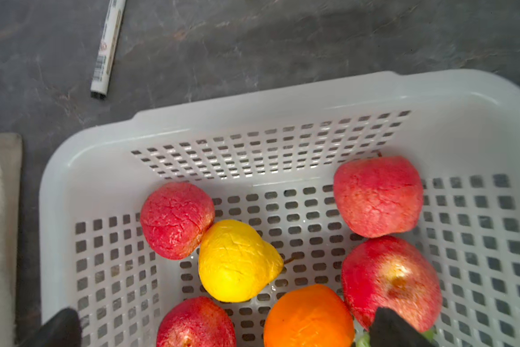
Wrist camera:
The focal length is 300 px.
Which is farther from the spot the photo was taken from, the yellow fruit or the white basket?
The yellow fruit.
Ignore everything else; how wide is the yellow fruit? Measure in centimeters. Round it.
5 cm.
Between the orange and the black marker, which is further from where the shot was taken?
The black marker.
